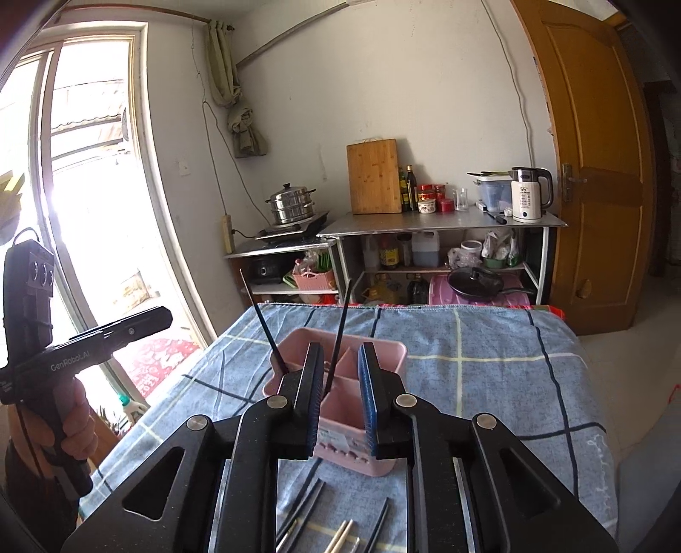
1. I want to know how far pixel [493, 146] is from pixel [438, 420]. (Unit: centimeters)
roughly 157.2 centimeters
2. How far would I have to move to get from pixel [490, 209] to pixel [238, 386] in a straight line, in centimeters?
roughly 130.5 centimeters
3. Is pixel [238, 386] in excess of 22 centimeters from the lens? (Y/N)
Y
